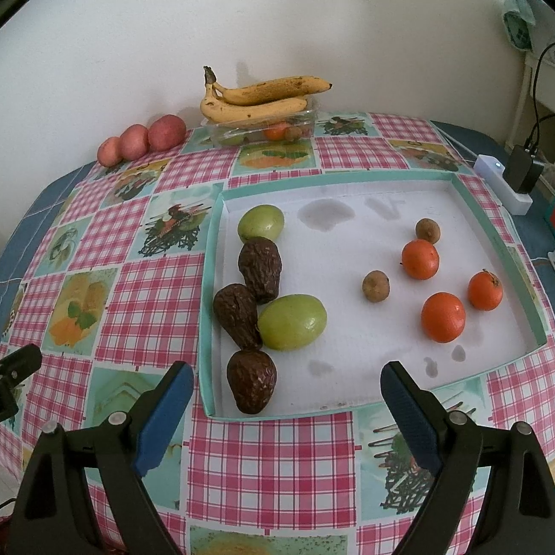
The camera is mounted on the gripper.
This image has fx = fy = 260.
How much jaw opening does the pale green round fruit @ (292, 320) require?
About 1.9 inches.
